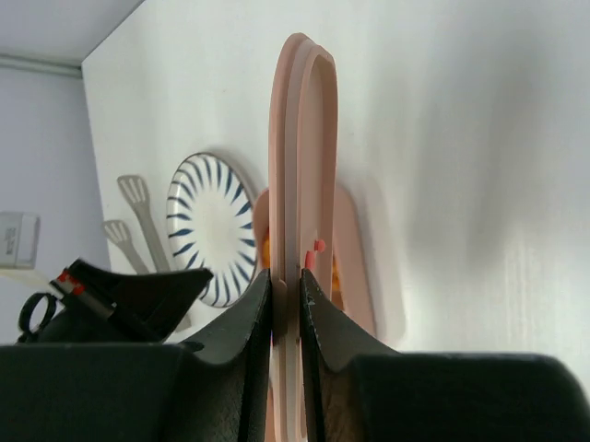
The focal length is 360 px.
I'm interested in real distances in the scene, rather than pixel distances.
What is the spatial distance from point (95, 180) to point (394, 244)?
74.3 cm

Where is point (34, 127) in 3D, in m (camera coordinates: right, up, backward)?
(-0.531, 0.198, -0.728)

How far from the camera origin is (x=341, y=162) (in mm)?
334

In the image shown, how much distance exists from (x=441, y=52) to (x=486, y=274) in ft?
0.54

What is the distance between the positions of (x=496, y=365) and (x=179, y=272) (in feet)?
1.09

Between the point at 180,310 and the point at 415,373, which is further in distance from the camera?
the point at 180,310

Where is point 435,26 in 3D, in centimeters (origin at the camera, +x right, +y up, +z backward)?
(10.3, 14.5, -26.2)

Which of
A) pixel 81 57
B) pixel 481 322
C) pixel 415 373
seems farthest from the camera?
pixel 81 57

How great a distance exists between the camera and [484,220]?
10.11 inches

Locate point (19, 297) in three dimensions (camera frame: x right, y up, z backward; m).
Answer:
(-0.545, -0.146, -0.707)

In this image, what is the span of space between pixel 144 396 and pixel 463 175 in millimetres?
274

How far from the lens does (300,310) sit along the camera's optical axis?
12.8cm

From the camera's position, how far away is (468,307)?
0.27 metres

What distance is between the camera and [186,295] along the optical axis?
0.34 metres

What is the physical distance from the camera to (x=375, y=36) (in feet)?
0.97

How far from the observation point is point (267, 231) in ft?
1.21

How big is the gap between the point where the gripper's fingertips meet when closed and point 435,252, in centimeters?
17.8

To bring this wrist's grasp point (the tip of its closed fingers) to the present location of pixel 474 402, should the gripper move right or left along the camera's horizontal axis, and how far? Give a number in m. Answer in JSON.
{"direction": "right", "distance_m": 0.019}

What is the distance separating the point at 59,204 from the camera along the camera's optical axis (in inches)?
29.86

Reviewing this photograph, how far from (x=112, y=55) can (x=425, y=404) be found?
75.1 cm

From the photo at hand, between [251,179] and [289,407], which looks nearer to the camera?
[289,407]

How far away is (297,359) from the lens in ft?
0.46

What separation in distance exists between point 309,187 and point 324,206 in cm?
2.0

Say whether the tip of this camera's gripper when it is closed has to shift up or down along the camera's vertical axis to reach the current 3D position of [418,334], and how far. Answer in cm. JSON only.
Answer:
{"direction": "down", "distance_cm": 7.3}

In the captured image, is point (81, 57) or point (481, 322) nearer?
point (481, 322)

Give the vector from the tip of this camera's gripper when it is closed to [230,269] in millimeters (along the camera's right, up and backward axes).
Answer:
(-79, -38, -313)

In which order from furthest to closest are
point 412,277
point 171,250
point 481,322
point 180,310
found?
point 171,250 → point 180,310 → point 412,277 → point 481,322
